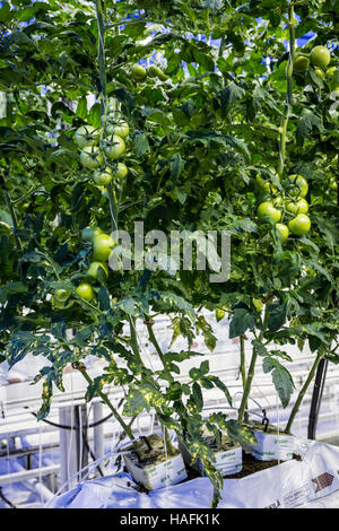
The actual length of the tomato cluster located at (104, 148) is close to 0.5 ft.
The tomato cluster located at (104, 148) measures 0.3 ft across.
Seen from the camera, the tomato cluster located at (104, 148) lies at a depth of 4.8 ft.
